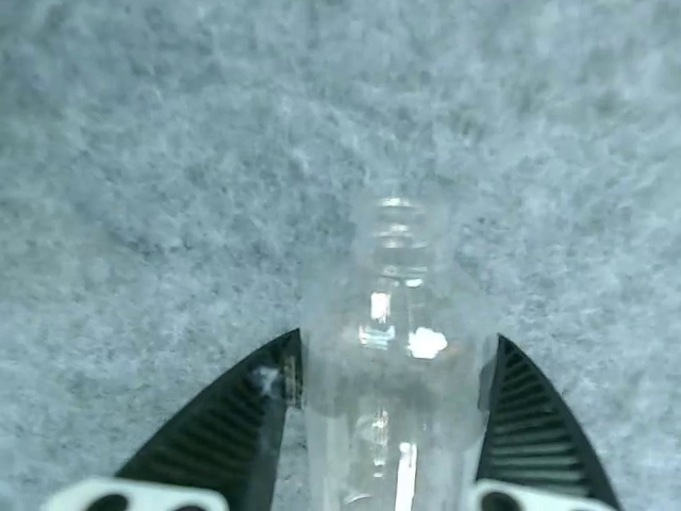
the depth at the surface at (430, 199)? (in centimetres) A rough figure will do. 11 cm.
depth from camera for the surface at (193, 494)
(in centimetres) A rough figure will do. 7 cm.
Measure how far the surface at (497, 463) and the surface at (430, 199) are from each other. (in centimetres) A rough figure will do. 6 cm.
Between the surface at (511, 130) and the surface at (587, 397), what's the distance? (in centimetres) A rough figure will do. 8 cm.
please estimate depth for the surface at (511, 130)
(in centimetres) A rough figure will do. 10 cm.
Is the surface at (587, 397) further away from the camera than the surface at (178, 86)? Yes.
depth from camera for the surface at (497, 463)
(in centimetres) A rough figure will do. 8 cm.
Estimate how far from the lens the surface at (173, 393) is. (in centimetres) A rough figure will do. 14 cm.
